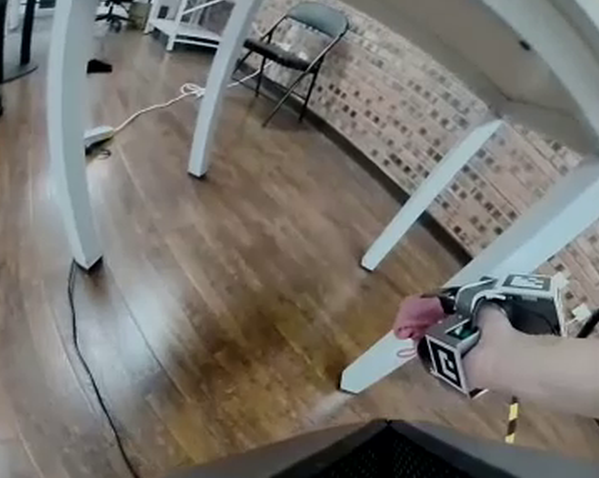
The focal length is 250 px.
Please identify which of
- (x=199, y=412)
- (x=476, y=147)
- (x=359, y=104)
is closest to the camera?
(x=199, y=412)

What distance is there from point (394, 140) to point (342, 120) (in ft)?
1.398

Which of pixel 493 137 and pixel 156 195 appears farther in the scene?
pixel 493 137

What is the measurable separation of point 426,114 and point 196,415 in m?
1.699

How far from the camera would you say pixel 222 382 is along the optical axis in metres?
0.504

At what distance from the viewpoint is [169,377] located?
1.574ft

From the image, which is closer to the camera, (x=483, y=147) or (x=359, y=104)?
(x=483, y=147)

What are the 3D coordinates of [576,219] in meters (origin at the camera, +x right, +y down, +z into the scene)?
(0.321, -0.047, 0.193)

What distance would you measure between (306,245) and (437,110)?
113.9 cm

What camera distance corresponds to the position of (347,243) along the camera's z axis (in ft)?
3.378

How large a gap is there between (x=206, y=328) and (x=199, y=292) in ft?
0.342

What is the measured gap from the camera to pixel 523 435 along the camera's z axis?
1.757ft

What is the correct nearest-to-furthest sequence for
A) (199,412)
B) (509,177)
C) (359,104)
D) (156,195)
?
(199,412) < (156,195) < (509,177) < (359,104)

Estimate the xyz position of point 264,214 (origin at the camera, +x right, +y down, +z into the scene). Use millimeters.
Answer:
(-128, -92, 975)

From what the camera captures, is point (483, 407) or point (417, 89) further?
point (417, 89)

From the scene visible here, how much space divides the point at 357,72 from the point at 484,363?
1.915 m

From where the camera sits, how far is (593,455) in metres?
0.450

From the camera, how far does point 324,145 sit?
1.743 meters

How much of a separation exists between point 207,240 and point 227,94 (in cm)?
145.3

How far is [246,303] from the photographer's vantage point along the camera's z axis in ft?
2.207

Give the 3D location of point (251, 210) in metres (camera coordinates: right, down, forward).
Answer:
(-0.173, -0.102, 0.961)

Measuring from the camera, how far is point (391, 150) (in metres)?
1.554

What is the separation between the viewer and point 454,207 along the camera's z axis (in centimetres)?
132.2
